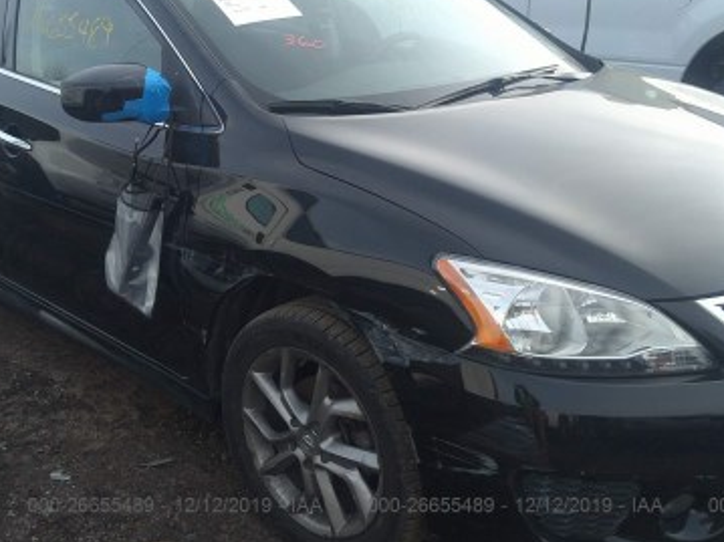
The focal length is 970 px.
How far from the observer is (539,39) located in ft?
12.2

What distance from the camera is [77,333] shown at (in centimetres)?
341

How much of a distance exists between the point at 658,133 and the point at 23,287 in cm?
234

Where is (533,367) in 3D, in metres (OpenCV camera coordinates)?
(0.38, 0.21, 2.13)

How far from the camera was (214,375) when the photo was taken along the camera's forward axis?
2.88m

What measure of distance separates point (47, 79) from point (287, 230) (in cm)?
134

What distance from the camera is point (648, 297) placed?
7.06 ft

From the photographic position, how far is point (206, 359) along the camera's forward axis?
9.43 ft

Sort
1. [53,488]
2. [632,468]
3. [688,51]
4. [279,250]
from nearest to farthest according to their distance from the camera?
[632,468] < [279,250] < [53,488] < [688,51]

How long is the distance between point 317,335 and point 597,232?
28.7 inches

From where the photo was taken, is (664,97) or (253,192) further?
(664,97)

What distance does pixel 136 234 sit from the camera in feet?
9.44

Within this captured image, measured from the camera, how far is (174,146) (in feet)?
9.12

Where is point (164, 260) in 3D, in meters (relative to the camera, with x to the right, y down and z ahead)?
(-0.58, -0.03, 2.85)

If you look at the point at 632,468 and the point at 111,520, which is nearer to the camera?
the point at 632,468

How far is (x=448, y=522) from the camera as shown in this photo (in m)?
2.34

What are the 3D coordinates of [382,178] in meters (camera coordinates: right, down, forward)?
(0.05, -0.23, 2.43)

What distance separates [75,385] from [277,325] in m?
1.51

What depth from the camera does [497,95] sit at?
10.1 feet

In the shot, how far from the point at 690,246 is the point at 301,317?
96 cm

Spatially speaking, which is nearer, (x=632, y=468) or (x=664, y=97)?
(x=632, y=468)

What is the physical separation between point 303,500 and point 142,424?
96 cm

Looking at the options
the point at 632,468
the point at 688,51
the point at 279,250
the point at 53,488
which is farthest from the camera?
the point at 688,51
